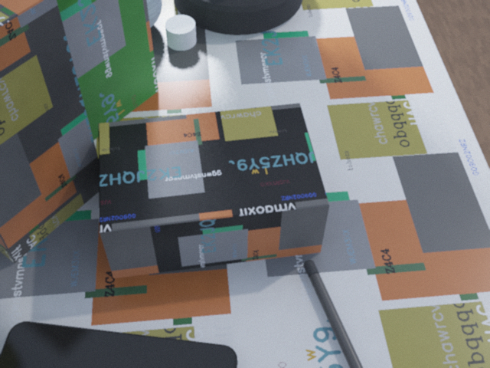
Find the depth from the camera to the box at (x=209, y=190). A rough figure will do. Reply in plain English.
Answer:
450 millimetres from the camera.
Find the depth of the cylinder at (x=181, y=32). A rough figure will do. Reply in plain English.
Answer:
624 millimetres from the camera.
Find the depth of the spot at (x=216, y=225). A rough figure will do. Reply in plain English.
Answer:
442 millimetres from the camera.
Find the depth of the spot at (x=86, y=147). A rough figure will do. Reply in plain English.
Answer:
484 millimetres from the camera.
